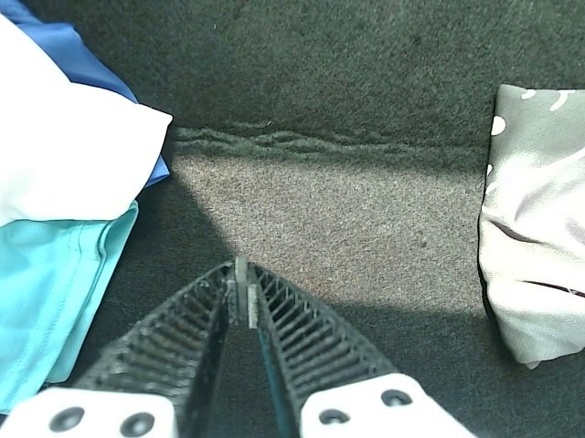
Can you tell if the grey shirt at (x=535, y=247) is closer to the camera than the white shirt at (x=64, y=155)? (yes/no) No.
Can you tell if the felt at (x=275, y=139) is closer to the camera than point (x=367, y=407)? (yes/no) No.
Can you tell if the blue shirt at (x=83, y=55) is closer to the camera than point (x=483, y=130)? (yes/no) Yes.
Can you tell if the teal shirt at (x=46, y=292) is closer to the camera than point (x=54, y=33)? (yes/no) No.
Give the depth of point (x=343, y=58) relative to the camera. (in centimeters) Around 21.9cm.
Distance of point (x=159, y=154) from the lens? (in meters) Around 0.220m.
